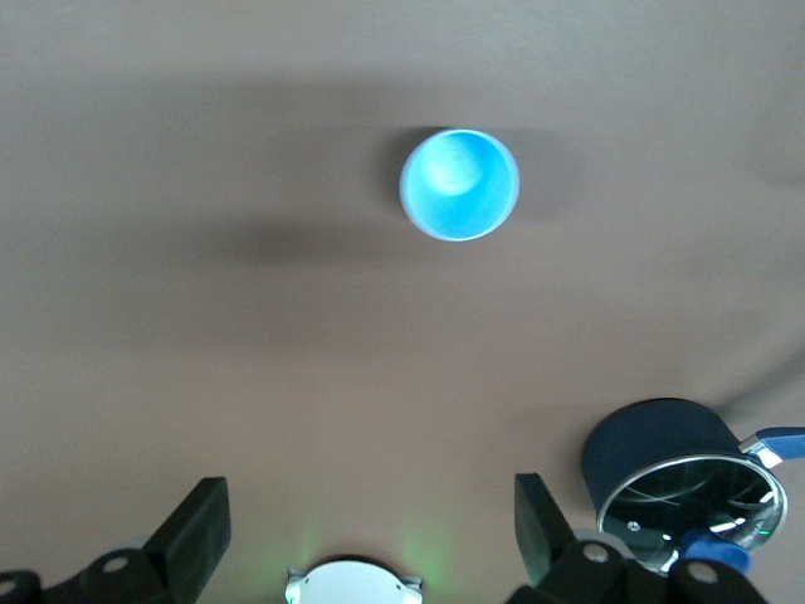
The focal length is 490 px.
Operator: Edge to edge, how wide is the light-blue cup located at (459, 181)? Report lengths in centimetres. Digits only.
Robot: 8.9
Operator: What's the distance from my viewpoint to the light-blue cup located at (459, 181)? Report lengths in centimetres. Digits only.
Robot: 40.6
